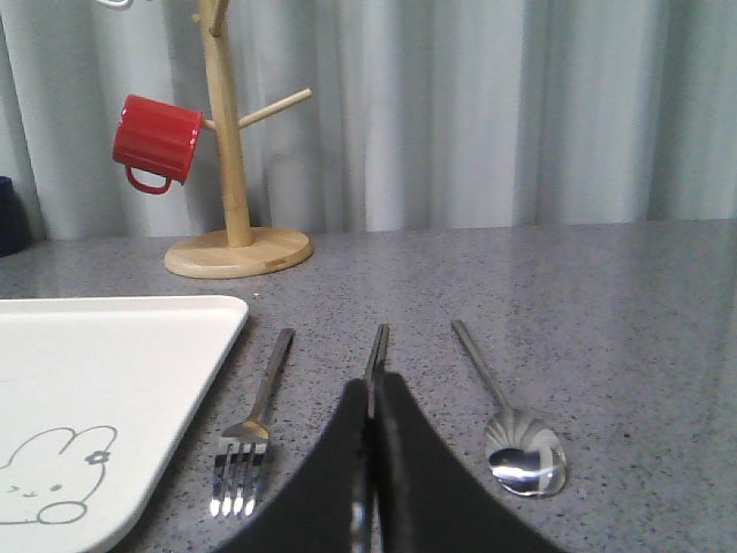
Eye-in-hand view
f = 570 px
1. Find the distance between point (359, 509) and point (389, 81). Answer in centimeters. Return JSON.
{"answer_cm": 58.9}
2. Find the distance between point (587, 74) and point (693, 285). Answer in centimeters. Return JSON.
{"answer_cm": 27.1}
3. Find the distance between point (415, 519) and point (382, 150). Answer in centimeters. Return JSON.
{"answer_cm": 59.7}
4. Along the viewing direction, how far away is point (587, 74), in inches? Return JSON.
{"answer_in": 24.6}
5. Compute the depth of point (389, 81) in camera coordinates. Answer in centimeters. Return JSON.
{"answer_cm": 61.4}
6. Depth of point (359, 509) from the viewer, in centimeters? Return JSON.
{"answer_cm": 7.2}
